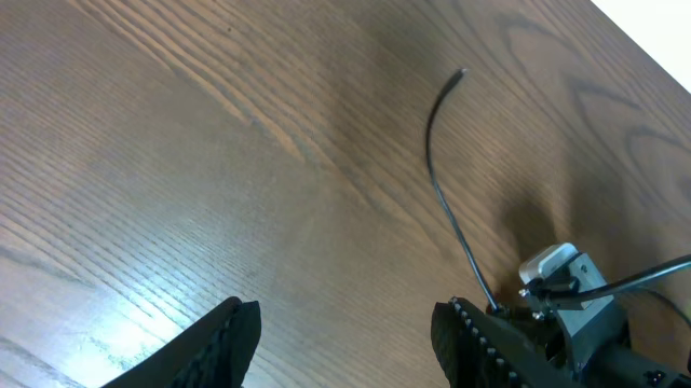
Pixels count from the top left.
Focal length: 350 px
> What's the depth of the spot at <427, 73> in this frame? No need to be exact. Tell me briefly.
The camera is 358 millimetres from the spot at <427, 73>.
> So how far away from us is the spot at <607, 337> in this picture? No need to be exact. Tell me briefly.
Depth: 272 millimetres.
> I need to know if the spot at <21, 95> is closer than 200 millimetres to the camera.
no
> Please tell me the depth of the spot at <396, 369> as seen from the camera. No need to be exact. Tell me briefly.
I'd say 340 millimetres.
